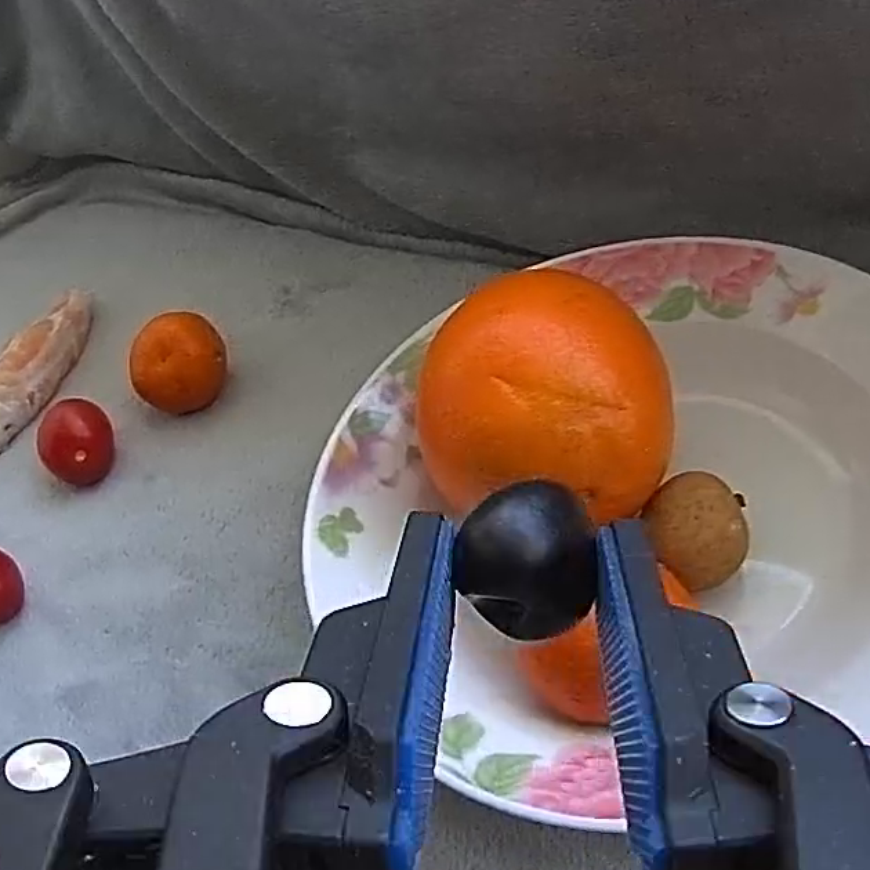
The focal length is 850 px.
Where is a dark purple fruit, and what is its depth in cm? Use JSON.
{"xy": [521, 561], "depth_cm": 11.3}
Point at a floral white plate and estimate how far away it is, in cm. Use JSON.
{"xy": [866, 442], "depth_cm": 21.4}
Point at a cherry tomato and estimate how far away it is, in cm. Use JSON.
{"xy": [76, 442], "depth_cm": 26.9}
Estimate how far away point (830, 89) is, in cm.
22.1
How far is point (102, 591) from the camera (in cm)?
24.0
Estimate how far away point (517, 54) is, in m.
0.25
